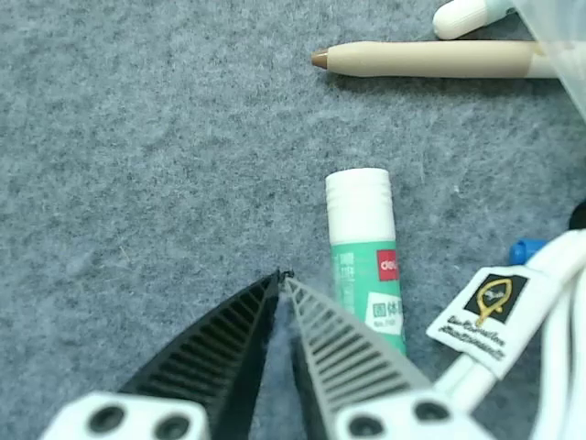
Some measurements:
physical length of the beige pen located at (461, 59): 2.8 in.
